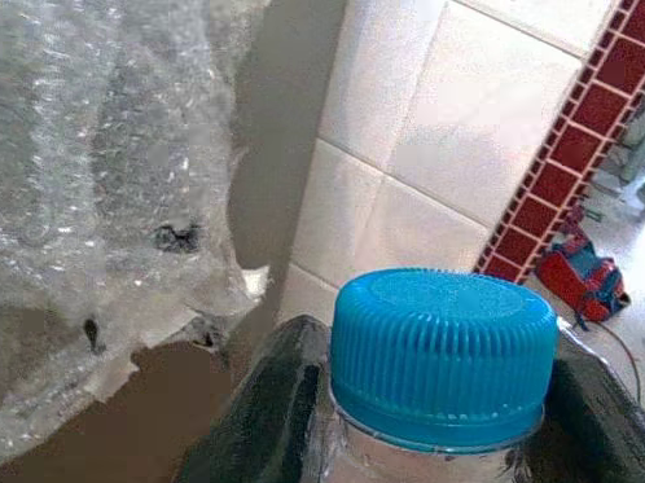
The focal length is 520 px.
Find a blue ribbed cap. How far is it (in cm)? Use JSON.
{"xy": [443, 355], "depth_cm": 6.1}
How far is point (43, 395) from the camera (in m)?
0.314
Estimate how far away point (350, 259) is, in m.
0.820
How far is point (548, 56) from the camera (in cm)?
57.5
